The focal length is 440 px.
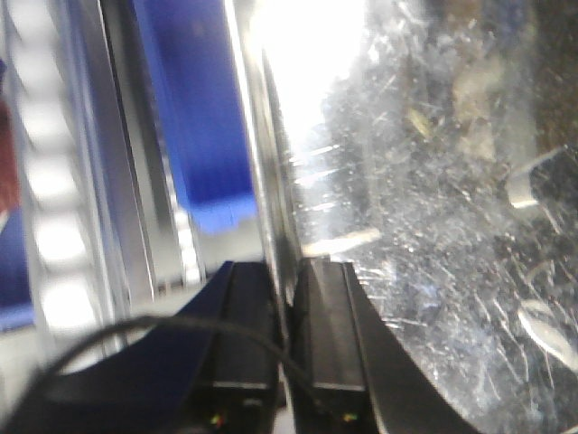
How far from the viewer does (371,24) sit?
0.597ft

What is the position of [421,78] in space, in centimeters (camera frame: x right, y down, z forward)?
(5.7, -4.8, 18.0)

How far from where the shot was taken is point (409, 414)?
64 mm

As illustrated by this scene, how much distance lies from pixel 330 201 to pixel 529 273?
0.101m

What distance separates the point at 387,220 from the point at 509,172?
0.193ft

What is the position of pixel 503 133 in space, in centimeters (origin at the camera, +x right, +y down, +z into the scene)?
(9.4, -2.7, 18.7)

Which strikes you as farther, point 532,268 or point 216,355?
point 532,268

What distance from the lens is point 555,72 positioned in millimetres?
193

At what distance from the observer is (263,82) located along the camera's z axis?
16.1cm

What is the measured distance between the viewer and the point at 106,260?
24.2 cm

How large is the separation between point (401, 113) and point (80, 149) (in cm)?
17.5

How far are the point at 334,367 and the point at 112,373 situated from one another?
36 millimetres

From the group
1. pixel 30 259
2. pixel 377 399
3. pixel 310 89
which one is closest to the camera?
pixel 377 399

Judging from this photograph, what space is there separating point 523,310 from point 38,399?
0.197 m

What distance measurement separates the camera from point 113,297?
24.2 cm

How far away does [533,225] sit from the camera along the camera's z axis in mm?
194

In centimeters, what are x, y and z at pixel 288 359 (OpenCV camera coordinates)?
(0.2, 3.1, 8.5)

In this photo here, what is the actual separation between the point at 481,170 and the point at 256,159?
101 millimetres

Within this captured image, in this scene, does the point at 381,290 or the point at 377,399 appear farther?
the point at 381,290

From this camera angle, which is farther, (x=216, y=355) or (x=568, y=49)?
(x=568, y=49)

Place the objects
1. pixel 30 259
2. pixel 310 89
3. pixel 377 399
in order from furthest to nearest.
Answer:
pixel 30 259
pixel 310 89
pixel 377 399

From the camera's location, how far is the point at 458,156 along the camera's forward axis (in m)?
0.182

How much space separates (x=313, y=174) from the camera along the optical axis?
0.166 metres
